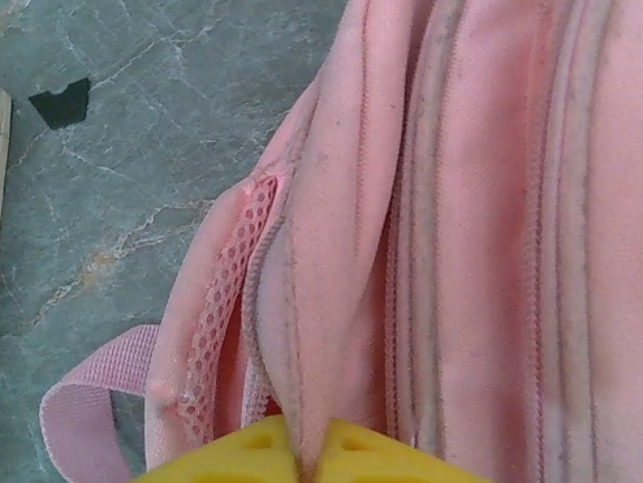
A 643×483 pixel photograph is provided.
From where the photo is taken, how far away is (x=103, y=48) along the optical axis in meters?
0.19

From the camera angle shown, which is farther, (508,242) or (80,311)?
(80,311)

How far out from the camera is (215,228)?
121 mm

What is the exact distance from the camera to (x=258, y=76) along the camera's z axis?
18.5 cm

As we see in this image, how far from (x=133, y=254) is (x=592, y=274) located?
0.474 feet

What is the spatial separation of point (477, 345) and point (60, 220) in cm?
15.0

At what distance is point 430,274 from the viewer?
0.336ft

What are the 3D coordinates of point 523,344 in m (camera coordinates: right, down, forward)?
(0.040, 0.020, 0.100)

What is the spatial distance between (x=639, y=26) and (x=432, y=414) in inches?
3.37

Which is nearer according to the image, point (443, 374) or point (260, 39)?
point (443, 374)

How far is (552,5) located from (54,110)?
6.51 inches

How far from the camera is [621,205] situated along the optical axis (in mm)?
95

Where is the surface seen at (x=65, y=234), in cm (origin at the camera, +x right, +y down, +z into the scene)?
(-9.2, -0.2, 18.0)

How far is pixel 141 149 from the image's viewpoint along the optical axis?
0.600 ft

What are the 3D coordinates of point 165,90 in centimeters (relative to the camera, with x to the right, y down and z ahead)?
(-5.7, -5.5, 18.5)

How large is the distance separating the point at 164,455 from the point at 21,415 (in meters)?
0.10

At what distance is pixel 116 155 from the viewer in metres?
0.18

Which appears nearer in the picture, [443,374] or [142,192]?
[443,374]

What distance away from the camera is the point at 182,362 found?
0.371 ft

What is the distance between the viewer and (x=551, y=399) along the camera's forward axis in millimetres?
96

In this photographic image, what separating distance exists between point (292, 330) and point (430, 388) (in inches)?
1.40
